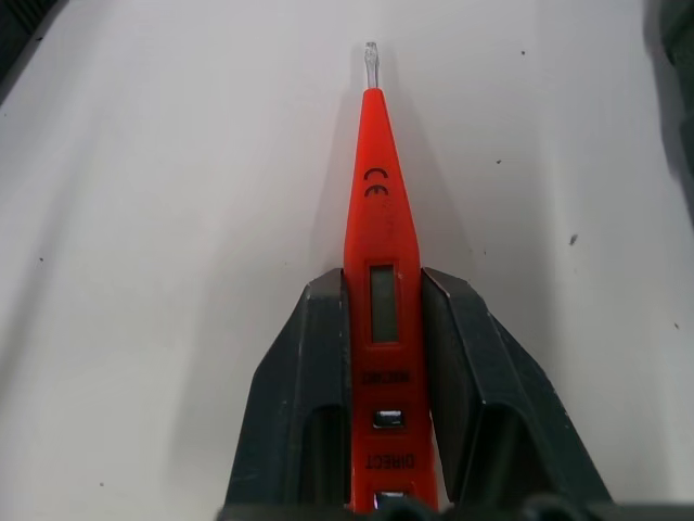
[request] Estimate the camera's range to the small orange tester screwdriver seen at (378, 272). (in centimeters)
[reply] around 8.7 cm
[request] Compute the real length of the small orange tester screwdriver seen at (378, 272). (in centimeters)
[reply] around 9.0 cm
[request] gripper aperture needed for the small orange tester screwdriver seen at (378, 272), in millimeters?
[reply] around 15 mm
